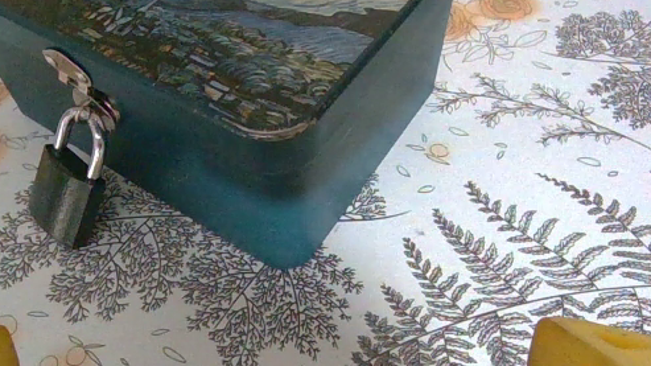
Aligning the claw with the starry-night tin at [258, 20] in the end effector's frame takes 0.003 metres left and 0.041 metres up.
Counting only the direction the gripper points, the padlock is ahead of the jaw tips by 0.094 metres.
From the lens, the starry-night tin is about 0.160 metres away.
